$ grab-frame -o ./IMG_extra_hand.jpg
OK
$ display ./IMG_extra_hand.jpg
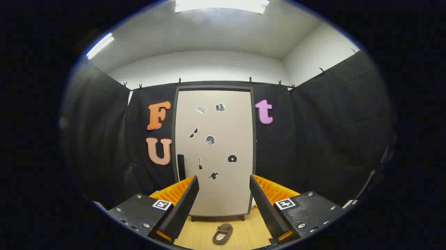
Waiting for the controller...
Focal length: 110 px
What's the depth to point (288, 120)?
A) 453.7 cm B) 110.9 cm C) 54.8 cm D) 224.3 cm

B

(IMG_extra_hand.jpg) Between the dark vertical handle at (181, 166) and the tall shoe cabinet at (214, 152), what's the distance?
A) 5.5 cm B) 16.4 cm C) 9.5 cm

B

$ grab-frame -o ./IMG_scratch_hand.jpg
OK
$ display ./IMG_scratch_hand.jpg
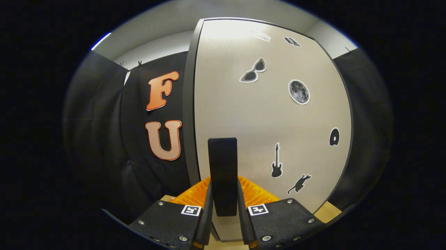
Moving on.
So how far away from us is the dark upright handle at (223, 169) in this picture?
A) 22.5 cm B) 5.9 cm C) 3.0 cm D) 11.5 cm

D

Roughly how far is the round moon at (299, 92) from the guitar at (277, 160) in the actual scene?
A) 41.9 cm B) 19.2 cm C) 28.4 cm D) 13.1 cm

D

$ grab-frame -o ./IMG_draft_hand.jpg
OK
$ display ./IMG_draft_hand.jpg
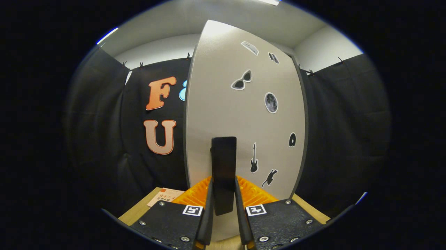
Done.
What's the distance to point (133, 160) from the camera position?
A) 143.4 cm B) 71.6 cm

B

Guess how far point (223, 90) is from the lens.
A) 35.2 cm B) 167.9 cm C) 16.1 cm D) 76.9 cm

C

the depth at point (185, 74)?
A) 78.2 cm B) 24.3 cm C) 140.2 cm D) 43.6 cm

A

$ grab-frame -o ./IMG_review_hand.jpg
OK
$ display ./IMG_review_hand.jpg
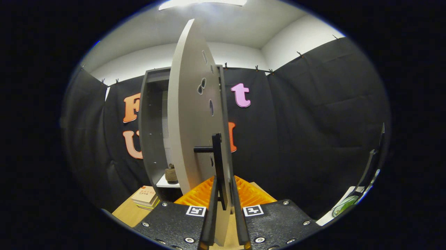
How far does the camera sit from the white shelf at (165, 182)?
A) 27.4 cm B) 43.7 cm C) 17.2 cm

B

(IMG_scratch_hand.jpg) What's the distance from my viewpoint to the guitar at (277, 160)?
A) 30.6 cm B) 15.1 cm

B

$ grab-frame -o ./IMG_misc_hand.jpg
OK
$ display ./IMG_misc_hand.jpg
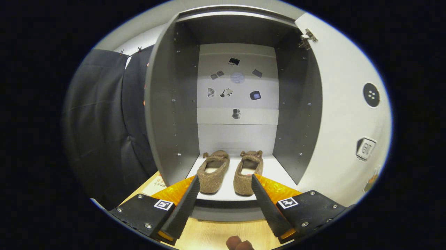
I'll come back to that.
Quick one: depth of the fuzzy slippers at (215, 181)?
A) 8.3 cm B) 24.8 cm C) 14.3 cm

B

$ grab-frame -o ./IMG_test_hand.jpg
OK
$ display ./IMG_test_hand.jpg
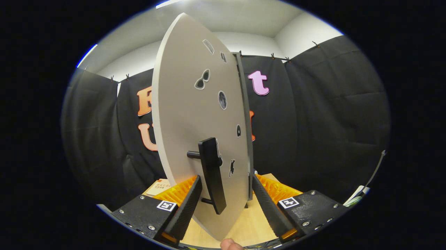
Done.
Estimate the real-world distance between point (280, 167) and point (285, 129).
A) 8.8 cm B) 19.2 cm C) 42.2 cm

C

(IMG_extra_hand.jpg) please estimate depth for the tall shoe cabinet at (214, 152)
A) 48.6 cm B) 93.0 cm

A

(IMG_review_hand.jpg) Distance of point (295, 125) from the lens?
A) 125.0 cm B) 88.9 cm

B

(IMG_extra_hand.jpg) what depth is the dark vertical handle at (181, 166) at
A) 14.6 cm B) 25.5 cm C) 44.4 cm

C

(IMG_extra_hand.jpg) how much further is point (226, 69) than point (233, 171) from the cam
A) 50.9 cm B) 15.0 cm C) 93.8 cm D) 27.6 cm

C

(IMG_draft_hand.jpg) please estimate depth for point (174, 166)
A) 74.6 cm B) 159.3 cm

A

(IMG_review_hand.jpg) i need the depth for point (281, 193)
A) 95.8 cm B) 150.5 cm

A

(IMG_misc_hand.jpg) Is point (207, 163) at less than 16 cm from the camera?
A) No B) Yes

A

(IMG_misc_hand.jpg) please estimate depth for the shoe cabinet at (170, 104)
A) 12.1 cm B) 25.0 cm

B

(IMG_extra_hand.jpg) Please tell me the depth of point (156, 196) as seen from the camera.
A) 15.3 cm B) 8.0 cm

B

